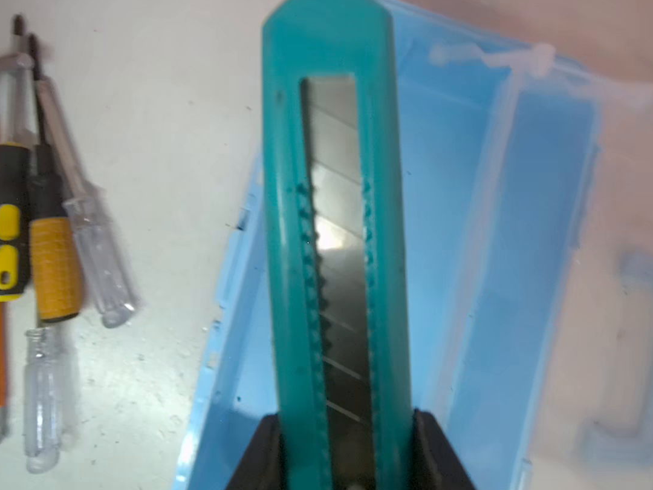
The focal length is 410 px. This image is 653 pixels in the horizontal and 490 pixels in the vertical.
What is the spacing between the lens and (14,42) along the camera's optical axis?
0.245m

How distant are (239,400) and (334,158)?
0.726 feet

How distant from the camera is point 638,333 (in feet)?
0.885

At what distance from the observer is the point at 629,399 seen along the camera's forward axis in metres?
0.272

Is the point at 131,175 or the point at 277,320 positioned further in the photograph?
the point at 131,175

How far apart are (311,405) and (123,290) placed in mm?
207

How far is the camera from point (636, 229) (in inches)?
10.47

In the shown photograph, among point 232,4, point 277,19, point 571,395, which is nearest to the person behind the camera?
point 277,19

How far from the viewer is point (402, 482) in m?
0.078

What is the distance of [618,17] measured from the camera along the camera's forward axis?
0.258m

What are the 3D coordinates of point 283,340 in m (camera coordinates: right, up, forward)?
(-0.008, -0.017, 0.081)

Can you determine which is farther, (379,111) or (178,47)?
(178,47)

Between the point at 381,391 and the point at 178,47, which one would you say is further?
the point at 178,47

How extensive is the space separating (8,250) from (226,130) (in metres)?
0.134

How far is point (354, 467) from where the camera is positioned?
84 millimetres

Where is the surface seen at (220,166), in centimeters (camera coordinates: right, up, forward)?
(-6.7, 4.7, 25.5)

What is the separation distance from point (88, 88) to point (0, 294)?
12.2 centimetres

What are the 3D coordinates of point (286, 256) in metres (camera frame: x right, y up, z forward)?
(-0.008, -0.002, 0.078)

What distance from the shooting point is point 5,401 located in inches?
10.28

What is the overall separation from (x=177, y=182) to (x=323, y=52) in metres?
0.206

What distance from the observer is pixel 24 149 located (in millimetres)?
243

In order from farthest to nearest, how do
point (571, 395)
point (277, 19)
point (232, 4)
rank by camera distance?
point (571, 395), point (232, 4), point (277, 19)

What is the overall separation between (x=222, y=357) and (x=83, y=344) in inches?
4.77
